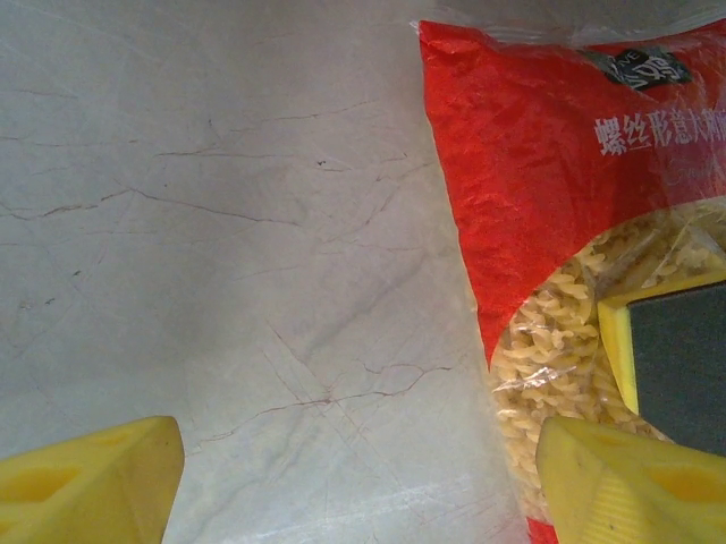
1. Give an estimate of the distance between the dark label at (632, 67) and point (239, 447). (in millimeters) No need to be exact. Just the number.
206
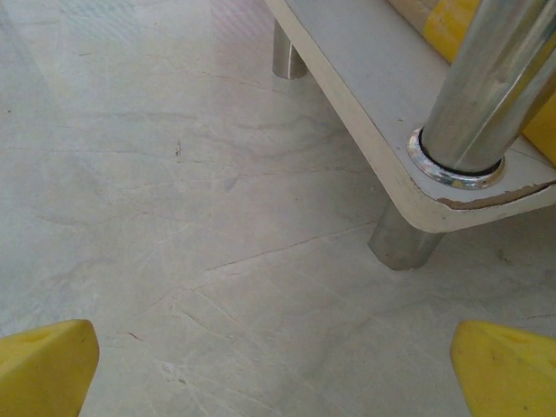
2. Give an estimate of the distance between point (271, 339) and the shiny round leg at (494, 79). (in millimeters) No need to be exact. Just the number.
116
